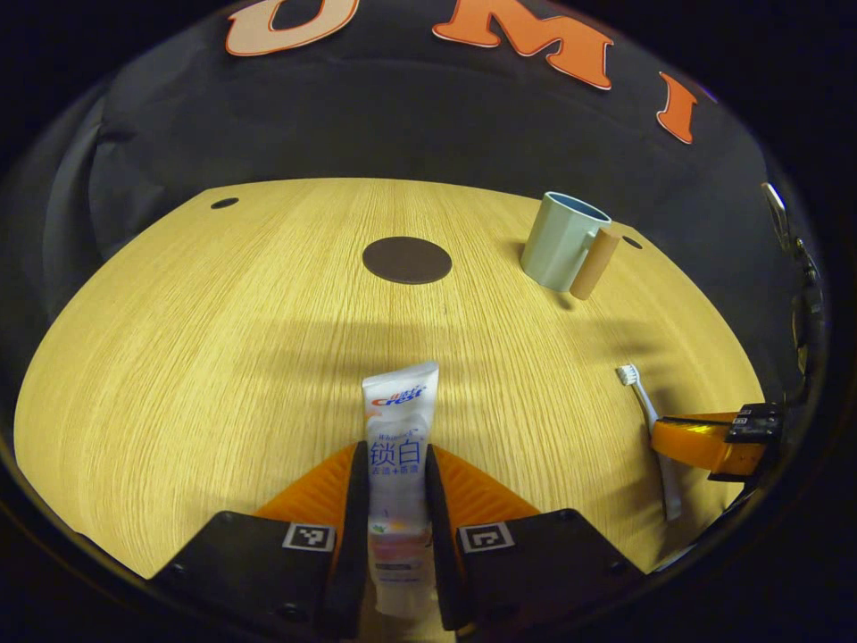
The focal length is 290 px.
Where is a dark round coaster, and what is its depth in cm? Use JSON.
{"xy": [406, 260], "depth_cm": 29.5}
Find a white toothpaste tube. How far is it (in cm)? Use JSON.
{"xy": [398, 409], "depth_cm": 12.6}
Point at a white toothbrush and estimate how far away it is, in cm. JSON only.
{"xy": [628, 373], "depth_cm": 19.3}
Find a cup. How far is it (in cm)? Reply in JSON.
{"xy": [569, 220], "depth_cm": 21.0}
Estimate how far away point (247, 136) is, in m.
0.396
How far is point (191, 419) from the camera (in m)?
0.150
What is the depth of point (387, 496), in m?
0.095
